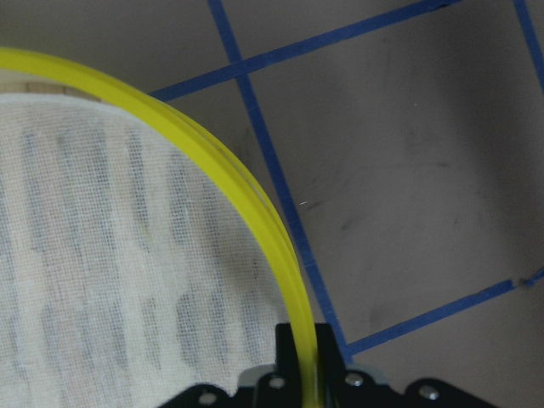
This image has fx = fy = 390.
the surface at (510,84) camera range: 319 mm
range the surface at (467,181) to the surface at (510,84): 87 mm
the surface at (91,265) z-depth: 211 mm
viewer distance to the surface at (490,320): 325 mm
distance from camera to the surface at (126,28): 289 mm
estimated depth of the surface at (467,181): 319 mm
